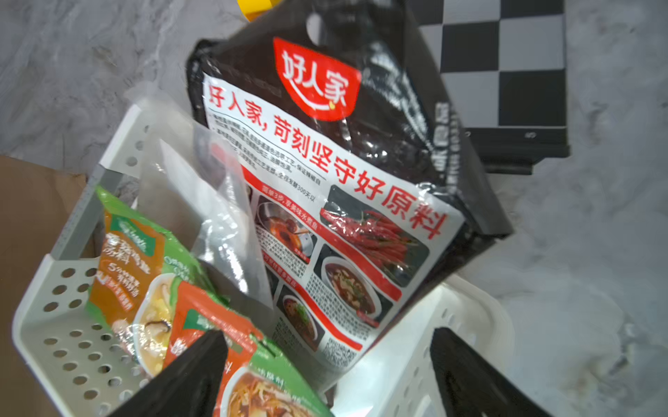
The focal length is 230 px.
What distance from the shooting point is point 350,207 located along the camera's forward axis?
113 millimetres

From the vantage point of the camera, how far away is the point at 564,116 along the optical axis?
6.12 inches

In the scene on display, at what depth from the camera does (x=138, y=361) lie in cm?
18.6

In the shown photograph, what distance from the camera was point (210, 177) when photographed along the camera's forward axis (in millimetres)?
142

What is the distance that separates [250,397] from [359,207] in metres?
0.125

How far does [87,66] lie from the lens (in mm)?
339

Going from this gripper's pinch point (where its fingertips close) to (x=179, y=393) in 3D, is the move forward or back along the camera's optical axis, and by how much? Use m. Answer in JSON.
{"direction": "back", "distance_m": 0.028}

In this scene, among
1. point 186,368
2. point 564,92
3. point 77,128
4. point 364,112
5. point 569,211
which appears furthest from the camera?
point 77,128

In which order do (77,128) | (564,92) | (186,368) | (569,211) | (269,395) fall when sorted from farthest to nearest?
(77,128) > (569,211) > (564,92) > (269,395) > (186,368)

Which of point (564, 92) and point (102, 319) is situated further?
point (102, 319)

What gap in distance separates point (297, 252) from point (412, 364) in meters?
0.128

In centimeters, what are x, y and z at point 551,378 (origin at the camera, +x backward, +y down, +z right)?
(-16.8, 11.5, 16.1)

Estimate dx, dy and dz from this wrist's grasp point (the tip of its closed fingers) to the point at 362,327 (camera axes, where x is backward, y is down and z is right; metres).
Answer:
(-0.031, 0.010, 0.017)

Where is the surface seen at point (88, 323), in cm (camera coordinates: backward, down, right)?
(-20.9, 9.7, -21.6)

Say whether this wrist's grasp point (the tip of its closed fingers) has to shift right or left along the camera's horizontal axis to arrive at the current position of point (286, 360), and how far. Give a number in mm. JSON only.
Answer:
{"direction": "left", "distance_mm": 24}

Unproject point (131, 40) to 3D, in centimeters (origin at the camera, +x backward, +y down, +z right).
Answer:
(-32.6, -21.7, -27.6)

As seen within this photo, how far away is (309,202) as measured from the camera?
12.6cm

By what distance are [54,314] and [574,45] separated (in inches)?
19.19

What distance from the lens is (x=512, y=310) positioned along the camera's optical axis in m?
0.179

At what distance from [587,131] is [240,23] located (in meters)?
0.364

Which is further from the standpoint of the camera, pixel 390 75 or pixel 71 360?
pixel 71 360

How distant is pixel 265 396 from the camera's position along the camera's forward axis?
5.35 inches

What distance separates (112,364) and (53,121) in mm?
356

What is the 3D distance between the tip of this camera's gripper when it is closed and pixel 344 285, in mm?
34

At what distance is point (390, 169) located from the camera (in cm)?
9.6

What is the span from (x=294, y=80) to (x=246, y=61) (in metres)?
0.030

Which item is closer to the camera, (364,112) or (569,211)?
(364,112)
